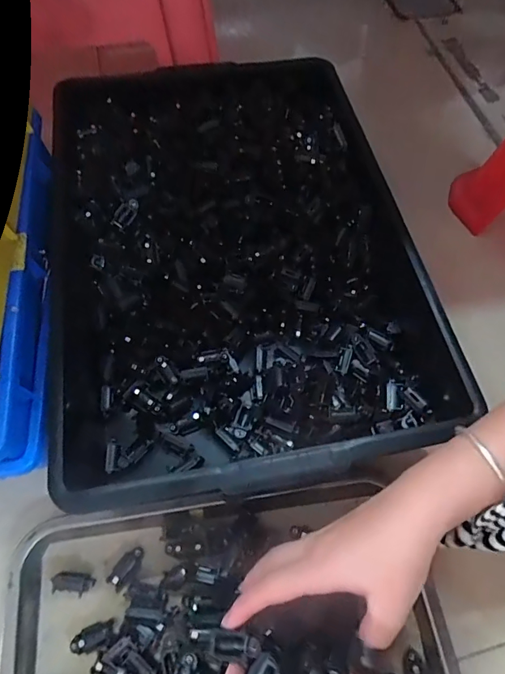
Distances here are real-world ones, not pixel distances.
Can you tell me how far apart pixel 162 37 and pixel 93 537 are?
56.6cm

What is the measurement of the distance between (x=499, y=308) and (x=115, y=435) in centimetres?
47.8

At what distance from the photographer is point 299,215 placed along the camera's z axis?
18.66 inches

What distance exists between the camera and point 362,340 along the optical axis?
433 mm

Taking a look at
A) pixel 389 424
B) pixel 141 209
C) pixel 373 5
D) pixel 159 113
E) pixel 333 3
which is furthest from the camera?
pixel 333 3

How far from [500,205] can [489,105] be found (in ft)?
0.906

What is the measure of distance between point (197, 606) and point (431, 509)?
8.45 inches

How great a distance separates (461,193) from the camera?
55.4 cm

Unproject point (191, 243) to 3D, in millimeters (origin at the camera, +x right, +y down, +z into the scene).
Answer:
(-69, -105, 484)

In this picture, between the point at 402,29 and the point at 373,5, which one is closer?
the point at 402,29

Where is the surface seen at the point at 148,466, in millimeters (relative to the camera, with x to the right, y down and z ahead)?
(-96, 120, 400)

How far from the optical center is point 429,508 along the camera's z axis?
262 millimetres

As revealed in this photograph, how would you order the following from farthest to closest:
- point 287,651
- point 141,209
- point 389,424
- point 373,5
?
1. point 373,5
2. point 141,209
3. point 389,424
4. point 287,651

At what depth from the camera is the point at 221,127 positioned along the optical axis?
490 mm

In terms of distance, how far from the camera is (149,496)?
12.31 inches

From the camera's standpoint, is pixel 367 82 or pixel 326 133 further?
pixel 367 82

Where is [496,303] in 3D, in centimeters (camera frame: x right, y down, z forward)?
(30.7, -4.2, 54.1)

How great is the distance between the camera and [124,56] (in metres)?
0.538

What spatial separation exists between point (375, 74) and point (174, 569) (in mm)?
904

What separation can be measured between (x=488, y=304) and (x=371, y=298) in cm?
18.8

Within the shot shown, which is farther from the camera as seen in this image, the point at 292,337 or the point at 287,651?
the point at 292,337

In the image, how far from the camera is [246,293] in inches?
18.68

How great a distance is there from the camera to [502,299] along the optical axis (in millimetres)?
540
